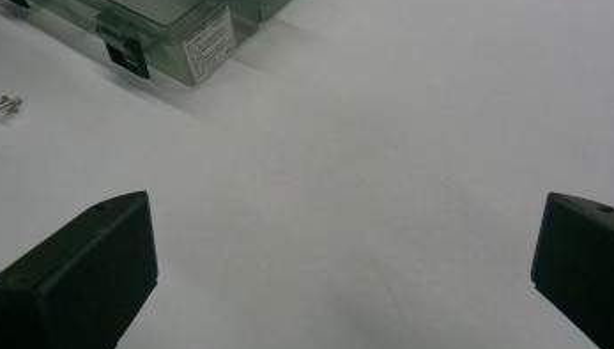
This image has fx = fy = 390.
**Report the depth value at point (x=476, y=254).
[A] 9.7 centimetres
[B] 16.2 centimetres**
B

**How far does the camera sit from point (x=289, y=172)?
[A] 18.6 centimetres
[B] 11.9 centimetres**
A

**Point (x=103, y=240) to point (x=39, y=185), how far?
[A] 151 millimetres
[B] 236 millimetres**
A

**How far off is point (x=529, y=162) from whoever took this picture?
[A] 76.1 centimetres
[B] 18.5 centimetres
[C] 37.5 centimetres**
B

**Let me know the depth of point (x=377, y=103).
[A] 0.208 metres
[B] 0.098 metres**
A

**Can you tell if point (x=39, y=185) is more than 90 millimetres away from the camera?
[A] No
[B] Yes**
B

